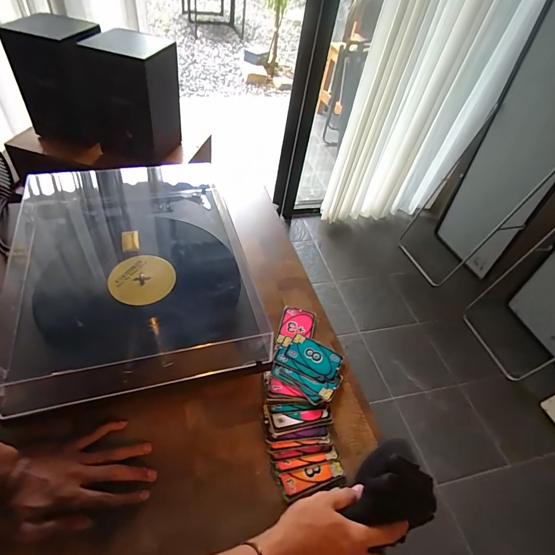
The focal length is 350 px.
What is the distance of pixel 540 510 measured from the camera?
128.6 centimetres

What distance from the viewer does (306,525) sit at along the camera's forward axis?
368 millimetres

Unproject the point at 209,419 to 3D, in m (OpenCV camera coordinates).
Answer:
(-0.098, 0.196, 0.474)

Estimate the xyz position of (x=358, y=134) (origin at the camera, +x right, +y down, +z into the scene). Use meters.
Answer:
(0.431, -0.789, 1.974)

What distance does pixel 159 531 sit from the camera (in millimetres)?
385

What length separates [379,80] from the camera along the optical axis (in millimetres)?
1796

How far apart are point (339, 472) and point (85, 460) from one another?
317 mm

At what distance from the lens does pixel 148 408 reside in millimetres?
467

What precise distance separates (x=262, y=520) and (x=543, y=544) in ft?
4.383

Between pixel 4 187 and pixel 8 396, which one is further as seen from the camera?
pixel 4 187

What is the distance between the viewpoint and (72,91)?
0.786 metres

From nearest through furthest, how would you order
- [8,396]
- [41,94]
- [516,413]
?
1. [8,396]
2. [41,94]
3. [516,413]

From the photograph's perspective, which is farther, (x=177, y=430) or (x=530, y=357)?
(x=530, y=357)

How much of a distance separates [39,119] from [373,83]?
158.2 cm

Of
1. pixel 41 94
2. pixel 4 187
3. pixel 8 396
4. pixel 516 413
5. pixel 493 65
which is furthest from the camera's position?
pixel 493 65

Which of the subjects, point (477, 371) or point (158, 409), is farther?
point (477, 371)

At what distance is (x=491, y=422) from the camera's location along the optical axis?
1433 millimetres

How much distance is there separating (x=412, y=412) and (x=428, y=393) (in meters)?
0.110

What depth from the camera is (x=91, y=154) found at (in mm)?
887

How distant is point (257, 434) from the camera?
471 mm

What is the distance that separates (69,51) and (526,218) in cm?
167.7

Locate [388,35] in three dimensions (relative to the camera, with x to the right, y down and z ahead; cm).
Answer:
(48.2, -108.1, 160.8)

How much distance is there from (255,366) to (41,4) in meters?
1.266
